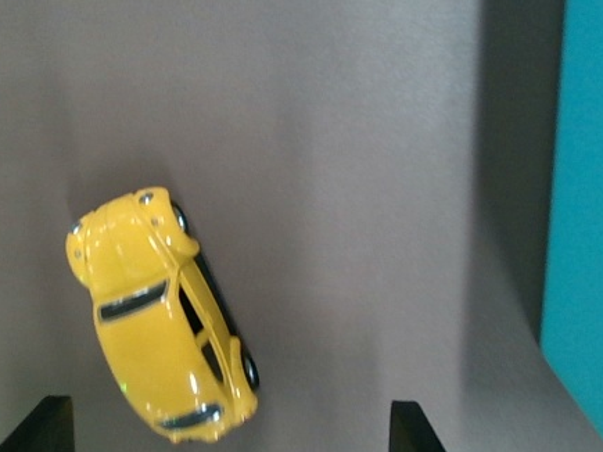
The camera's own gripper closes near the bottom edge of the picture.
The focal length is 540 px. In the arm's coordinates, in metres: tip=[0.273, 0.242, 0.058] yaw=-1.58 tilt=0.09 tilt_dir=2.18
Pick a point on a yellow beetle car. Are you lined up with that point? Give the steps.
Yellow beetle car: pixel (180, 361)
Going straight down, the gripper lands at: (252, 356)
Gap right in the image ≈ -0.023 m
Gap up in the image ≈ 0.009 m
Image right, in the arm's axes = (cos(yaw), sin(yaw)) = (cos(-1.58), sin(-1.58)) = (-0.009, -1.000)
Image up, in the arm's axes = (-sin(yaw), cos(yaw)) = (1.000, -0.009)
Move = gap right × image right + gap up × image up = -0.023 × (-0.009, -1.000) + 0.009 × (1.000, -0.009) = (0.009, 0.023) m
New position = tip + move = (0.273, 0.242) + (0.009, 0.023) = (0.282, 0.265) m
Distance to move = √(0.009² + 0.023²) = 0.025 m
Lined up (within 0.02 m)? 0.025 ≥ 0.02, so no
